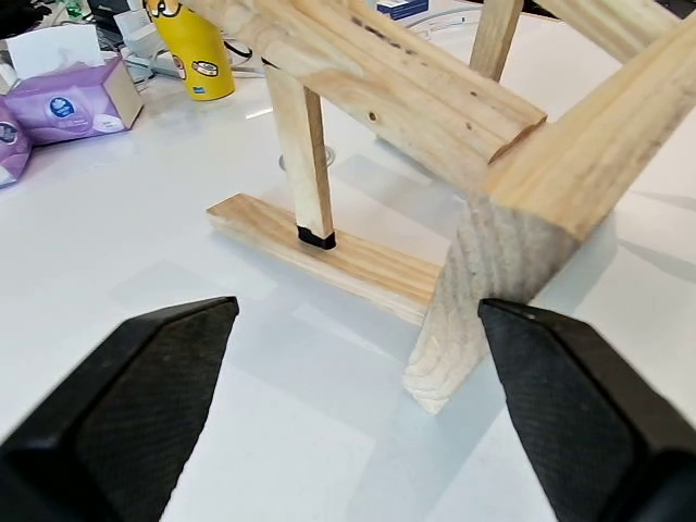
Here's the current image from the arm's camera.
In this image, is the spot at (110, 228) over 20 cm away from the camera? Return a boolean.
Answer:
true
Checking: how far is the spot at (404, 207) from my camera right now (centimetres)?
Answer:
In this image, the depth of the spot at (404, 207) is roughly 27.8 cm.
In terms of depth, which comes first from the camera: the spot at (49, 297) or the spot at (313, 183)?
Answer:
Between the spot at (49, 297) and the spot at (313, 183), the one that comes first in depth is the spot at (313, 183).
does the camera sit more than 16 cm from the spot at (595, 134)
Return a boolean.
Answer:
false
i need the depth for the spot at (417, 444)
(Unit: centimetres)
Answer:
The image puts the spot at (417, 444) at a depth of 16.3 cm.
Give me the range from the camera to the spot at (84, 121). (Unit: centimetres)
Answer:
The spot at (84, 121) is at a depth of 41.3 cm.
